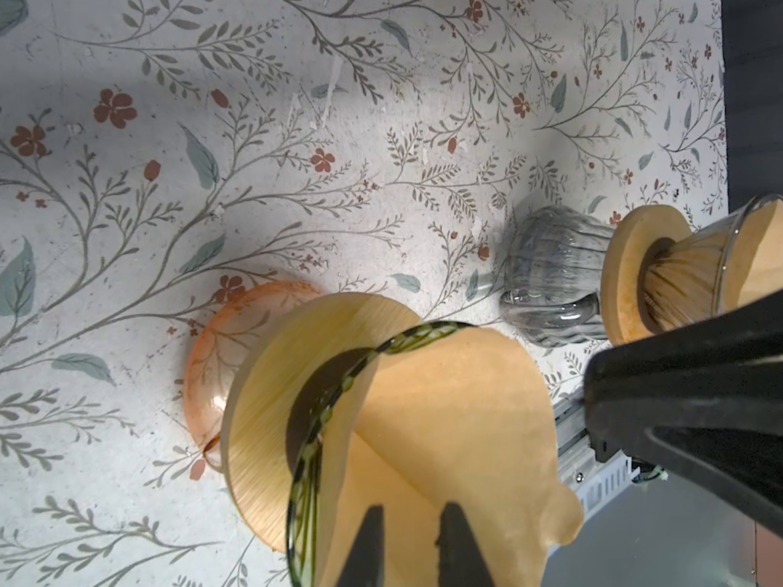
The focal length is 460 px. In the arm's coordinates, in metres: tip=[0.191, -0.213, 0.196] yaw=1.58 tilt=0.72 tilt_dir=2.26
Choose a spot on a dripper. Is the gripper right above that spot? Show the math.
Dripper: at (255, 421)
Going straight down, the gripper lands at: (337, 472)
Gap right in the picture ~ -0.006 m
Gap up in the picture ~ -0.001 m
Picture right, in the arm's axes = (cos(yaw), sin(yaw)) = (cos(1.58), sin(1.58)) = (-0.009, 1.000)
Picture up, in the arm's axes = (-sin(yaw), cos(yaw)) = (-1.000, -0.009)
Move = gap right * picture right + gap up * picture up = -0.006 * (-0.009, 1.000) + (-0.001) * (-1.000, -0.009) = (0.001, -0.006) m
Goal = tip + move = (0.191, -0.213) + (0.001, -0.006) = (0.192, -0.219) m
Distance to move = sqrt(0.001**2 + (-0.006)**2) = 0.006 m
Lined up (within 0.02 m)? 0.006 < 0.02, so yes
